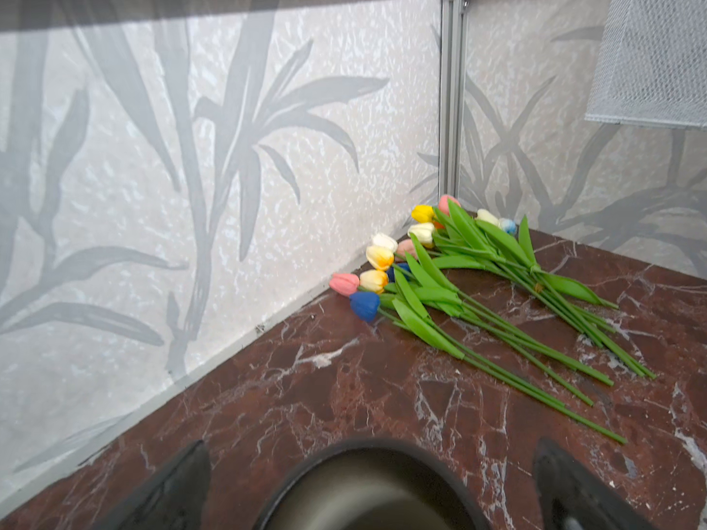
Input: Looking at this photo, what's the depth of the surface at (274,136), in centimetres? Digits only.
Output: 44
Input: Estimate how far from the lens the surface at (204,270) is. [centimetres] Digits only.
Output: 43
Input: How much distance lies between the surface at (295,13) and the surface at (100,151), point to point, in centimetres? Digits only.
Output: 27
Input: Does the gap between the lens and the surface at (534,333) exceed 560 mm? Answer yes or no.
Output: no
